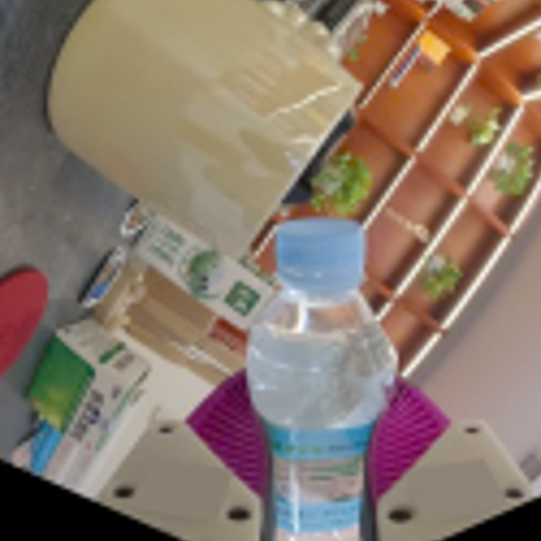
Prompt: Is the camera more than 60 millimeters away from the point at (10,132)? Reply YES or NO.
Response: YES

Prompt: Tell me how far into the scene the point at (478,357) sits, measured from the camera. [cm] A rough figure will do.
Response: 208 centimeters

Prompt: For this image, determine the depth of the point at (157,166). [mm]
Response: 105 millimeters

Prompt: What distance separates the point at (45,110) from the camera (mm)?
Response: 106 millimeters

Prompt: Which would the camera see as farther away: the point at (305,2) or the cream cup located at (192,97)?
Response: the point at (305,2)

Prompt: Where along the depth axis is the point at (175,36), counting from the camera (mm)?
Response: 88 millimeters

